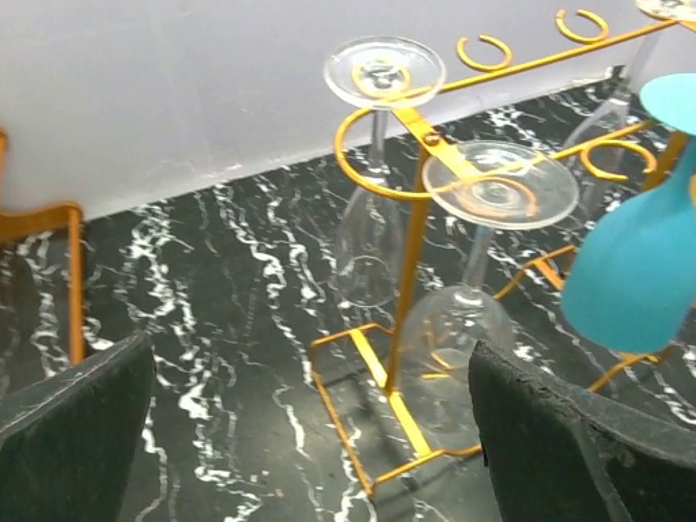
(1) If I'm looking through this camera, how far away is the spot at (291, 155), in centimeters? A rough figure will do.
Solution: 83 centimeters.
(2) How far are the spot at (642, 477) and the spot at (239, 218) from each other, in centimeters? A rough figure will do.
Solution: 70 centimeters.
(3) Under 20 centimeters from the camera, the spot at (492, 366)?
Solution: Yes.
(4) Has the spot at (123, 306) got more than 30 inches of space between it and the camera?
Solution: No.
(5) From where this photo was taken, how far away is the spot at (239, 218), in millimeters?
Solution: 737 millimeters.
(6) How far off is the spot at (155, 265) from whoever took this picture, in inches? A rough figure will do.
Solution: 27 inches.
